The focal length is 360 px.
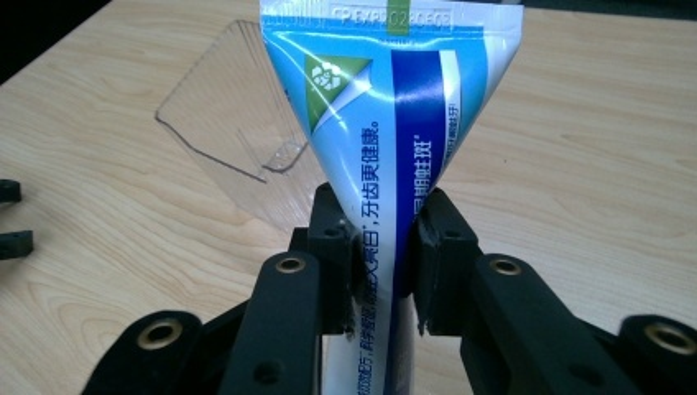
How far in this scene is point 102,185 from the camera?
346mm

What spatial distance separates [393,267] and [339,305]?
15 mm

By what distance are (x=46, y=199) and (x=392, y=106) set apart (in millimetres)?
413

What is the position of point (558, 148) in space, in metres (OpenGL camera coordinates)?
(0.165, 0.038, -0.278)

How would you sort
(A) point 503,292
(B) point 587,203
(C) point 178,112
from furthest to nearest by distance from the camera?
(B) point 587,203, (C) point 178,112, (A) point 503,292

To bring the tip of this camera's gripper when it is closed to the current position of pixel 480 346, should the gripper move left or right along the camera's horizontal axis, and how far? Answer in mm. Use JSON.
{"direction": "right", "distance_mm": 17}

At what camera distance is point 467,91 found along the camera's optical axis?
73 millimetres

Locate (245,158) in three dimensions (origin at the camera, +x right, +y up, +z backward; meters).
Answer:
(-0.085, 0.032, -0.297)

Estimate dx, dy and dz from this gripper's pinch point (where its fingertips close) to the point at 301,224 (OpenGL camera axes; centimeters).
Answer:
(-3.9, -1.1, -12.1)

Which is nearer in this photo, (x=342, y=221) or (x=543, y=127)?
(x=342, y=221)

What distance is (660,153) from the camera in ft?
0.857

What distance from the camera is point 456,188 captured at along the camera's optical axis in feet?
0.904

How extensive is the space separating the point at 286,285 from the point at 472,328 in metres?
0.039

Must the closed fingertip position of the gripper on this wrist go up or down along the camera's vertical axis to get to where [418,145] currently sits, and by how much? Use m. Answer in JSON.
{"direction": "up", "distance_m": 0.017}

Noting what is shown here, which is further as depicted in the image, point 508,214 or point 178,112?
point 508,214

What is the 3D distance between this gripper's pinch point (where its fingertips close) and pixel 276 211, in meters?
0.142

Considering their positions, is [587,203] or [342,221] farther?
[587,203]

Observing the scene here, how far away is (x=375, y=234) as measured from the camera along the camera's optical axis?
8.1cm

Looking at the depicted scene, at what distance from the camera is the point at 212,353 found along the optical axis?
2.55 inches

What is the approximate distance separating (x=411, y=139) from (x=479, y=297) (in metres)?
0.034

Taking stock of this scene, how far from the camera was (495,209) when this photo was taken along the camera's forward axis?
0.259m

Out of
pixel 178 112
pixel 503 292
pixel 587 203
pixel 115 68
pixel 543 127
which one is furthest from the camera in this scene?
pixel 115 68

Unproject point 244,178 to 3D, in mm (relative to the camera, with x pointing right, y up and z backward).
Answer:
(-63, 11, -216)

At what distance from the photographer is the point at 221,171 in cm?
23.2

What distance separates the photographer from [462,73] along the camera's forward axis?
0.072 metres

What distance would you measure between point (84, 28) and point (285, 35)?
2.119 ft

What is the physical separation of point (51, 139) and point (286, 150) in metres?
0.291
